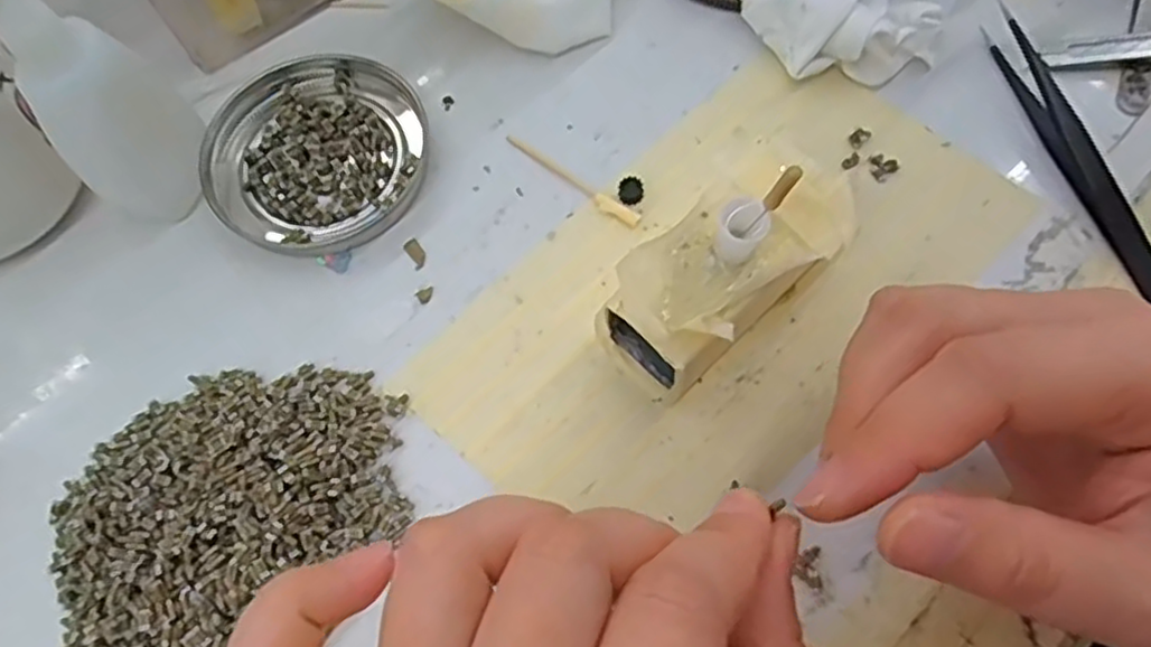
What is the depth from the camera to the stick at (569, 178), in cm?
27.1
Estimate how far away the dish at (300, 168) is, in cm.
27.8
